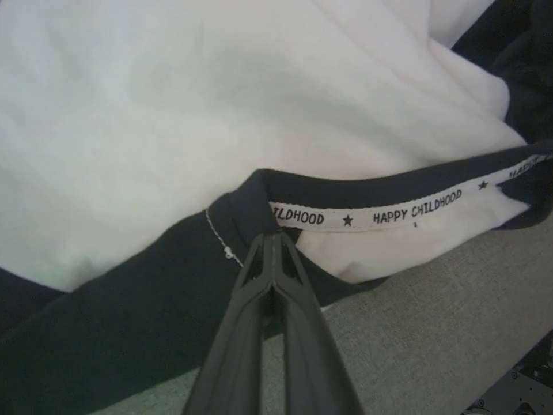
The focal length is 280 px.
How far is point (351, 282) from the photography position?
158mm

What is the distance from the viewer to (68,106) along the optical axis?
149 millimetres

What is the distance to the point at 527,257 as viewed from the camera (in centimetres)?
16.2

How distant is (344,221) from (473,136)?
8.8 centimetres

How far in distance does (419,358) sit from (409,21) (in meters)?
0.185

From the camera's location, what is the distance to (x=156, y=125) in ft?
0.512

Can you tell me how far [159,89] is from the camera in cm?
15.2

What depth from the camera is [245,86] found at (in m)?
0.152

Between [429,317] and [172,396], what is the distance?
145mm

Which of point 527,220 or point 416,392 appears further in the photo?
point 527,220

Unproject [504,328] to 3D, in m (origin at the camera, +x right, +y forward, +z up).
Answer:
(0.132, 0.159, -0.070)

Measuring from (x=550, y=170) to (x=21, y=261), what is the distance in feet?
0.983

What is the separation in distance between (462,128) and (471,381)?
143 millimetres

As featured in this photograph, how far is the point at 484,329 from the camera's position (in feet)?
0.512

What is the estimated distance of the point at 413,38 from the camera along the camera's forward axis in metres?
0.152

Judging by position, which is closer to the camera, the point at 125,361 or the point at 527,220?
the point at 125,361

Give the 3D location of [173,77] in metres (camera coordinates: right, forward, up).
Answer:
(-0.055, 0.150, 0.069)

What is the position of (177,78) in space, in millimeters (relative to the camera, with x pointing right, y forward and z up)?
(-53, 150, 69)

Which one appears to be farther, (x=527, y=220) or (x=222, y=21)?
(x=527, y=220)

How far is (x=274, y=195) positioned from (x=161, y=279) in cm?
7.3

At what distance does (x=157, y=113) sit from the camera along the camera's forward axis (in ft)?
0.510
